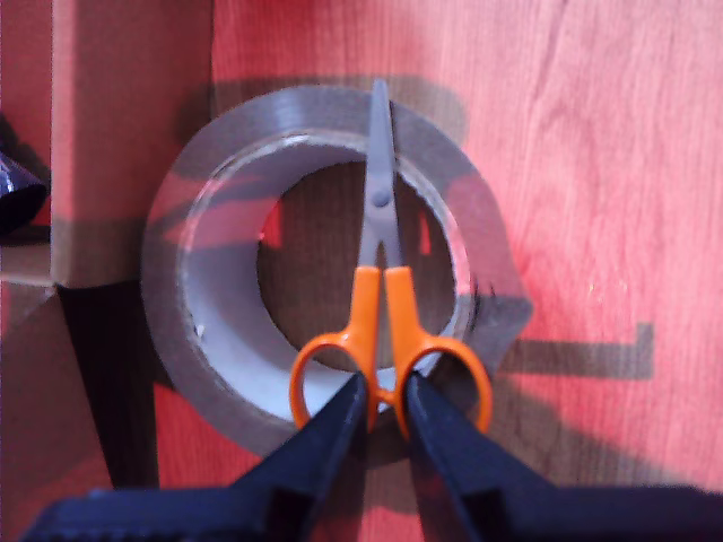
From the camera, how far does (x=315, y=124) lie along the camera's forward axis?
0.132m

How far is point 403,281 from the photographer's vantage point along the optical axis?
0.126 meters

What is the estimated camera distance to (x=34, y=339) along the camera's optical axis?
5.19 inches

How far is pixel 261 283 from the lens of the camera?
0.636 feet

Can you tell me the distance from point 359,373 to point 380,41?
0.114 m

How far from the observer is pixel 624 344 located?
17.1cm

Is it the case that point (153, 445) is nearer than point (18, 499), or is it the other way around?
point (18, 499)

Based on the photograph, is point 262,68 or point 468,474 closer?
point 468,474

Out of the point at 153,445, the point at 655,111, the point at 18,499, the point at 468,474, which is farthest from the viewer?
the point at 153,445

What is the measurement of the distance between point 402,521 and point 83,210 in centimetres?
15.4

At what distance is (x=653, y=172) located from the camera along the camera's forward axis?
0.162 metres

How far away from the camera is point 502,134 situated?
0.556 feet

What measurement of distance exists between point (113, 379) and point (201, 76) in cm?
12.6

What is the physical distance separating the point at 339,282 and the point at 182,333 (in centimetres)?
5.9

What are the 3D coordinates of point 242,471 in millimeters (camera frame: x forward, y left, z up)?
(207, 53, -77)

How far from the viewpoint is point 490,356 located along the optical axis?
5.21 inches

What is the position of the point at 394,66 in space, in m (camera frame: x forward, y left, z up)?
(0.174, -0.007, 0.073)

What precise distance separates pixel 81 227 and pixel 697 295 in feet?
0.601

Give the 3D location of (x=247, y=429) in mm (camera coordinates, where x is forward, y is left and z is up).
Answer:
(149, 37, -43)

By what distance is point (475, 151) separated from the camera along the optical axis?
17.2 cm

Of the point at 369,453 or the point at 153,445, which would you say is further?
the point at 153,445

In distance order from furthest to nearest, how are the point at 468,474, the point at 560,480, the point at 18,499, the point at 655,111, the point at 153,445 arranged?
1. the point at 153,445
2. the point at 560,480
3. the point at 655,111
4. the point at 18,499
5. the point at 468,474

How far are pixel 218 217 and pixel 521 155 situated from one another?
99 mm
